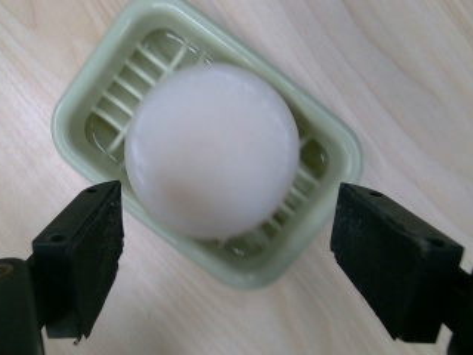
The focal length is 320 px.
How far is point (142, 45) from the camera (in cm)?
15.2
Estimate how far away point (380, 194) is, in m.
0.090
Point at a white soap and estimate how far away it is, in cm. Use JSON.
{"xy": [213, 148], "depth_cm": 11.1}
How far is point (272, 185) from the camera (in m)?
0.113
